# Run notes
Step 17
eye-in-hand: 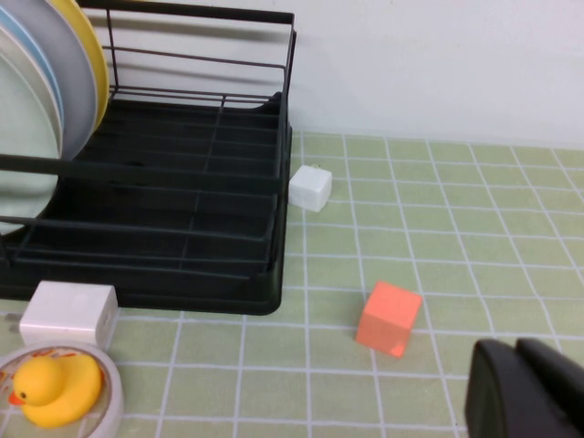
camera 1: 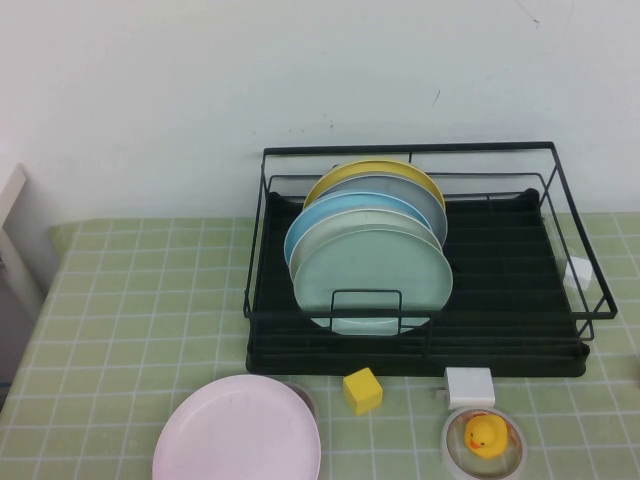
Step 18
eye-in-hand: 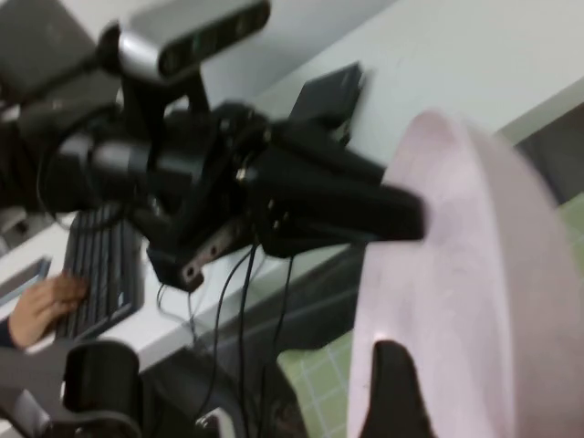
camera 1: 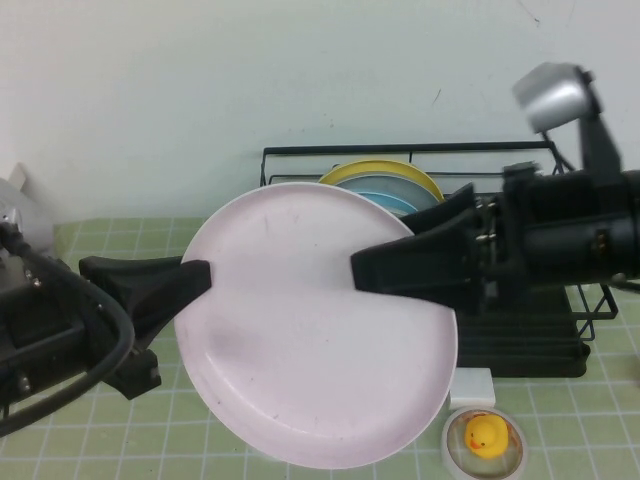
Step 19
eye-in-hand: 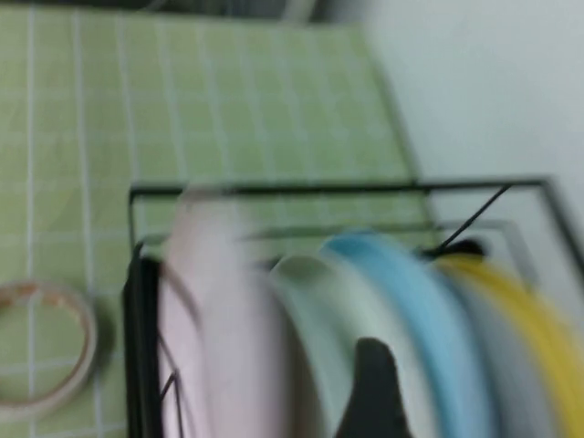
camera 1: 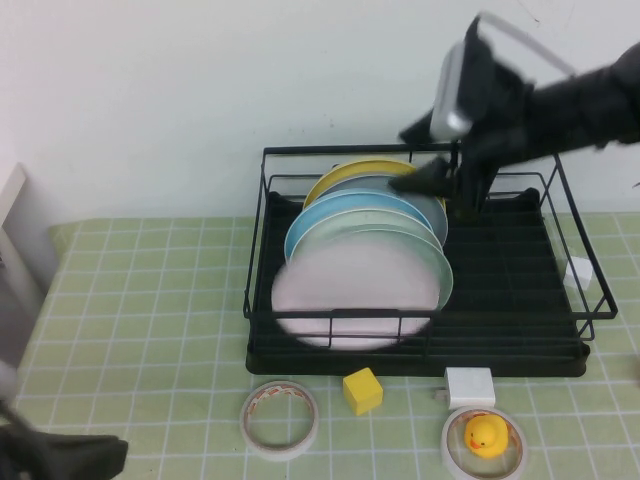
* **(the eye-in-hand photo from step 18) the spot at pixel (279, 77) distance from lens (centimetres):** 132.5
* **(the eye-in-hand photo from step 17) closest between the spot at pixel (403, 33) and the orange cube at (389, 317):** orange cube at (389, 317)
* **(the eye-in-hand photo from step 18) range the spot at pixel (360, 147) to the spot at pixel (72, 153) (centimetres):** 60.0
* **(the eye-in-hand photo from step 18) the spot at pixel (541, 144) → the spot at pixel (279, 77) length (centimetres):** 60.0
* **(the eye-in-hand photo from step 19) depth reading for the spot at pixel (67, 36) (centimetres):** 52.6
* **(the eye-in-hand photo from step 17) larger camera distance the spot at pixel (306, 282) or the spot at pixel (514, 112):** spot at pixel (514, 112)
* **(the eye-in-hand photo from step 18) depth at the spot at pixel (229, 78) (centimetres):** 130.4
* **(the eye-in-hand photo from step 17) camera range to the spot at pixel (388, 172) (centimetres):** 59.5
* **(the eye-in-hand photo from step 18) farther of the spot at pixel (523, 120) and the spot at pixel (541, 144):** spot at pixel (541, 144)
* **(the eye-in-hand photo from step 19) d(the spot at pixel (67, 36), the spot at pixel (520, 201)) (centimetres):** 43.9
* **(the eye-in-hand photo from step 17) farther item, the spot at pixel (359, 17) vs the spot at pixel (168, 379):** spot at pixel (359, 17)
